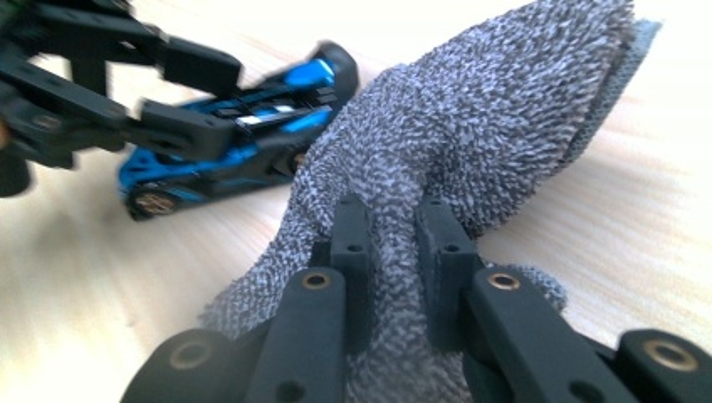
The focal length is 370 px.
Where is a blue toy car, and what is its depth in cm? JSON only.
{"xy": [282, 111], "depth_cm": 18.1}
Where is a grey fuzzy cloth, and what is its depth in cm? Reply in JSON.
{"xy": [467, 123], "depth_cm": 9.6}
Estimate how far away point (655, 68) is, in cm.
17.3
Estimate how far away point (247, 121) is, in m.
0.18
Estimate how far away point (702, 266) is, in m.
0.12
